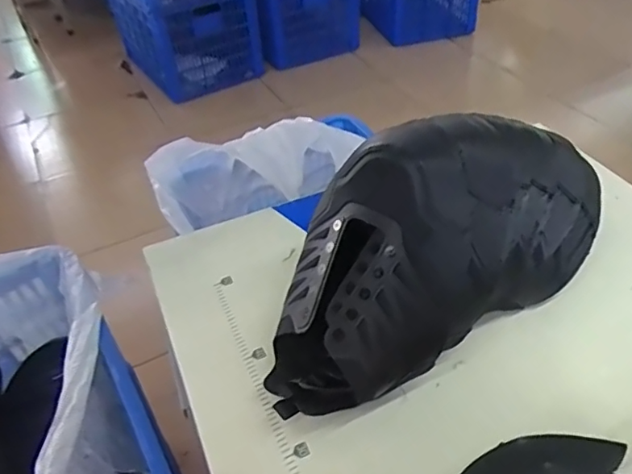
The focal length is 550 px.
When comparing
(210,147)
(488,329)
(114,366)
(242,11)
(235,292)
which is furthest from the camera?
(242,11)

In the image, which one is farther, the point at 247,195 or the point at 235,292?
the point at 247,195

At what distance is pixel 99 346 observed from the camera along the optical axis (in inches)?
28.29

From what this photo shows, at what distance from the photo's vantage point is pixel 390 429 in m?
0.43

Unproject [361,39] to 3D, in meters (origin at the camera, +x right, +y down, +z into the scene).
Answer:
(0.228, -0.986, 2.740)

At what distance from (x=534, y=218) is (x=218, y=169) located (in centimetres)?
69.0

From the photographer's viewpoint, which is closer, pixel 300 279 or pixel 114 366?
pixel 300 279

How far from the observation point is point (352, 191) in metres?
0.43

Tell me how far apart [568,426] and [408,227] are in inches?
7.93

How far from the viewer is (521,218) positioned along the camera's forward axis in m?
0.43

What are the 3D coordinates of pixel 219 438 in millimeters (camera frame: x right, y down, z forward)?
(-78, 165, 456)

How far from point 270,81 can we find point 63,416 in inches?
88.61

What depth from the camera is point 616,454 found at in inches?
15.29

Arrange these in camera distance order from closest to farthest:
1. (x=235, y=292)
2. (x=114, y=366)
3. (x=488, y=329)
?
(x=488, y=329), (x=235, y=292), (x=114, y=366)

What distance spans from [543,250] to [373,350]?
17.5cm

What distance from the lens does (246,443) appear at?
43.8 centimetres

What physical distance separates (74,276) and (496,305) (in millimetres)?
621

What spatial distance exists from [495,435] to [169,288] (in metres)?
0.35

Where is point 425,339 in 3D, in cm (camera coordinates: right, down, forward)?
(8.1, 7.6, 40.5)

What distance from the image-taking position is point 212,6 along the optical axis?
2.25 metres

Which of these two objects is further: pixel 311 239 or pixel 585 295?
pixel 585 295

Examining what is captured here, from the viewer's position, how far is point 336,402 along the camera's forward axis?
16.16 inches

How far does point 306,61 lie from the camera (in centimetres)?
270.1
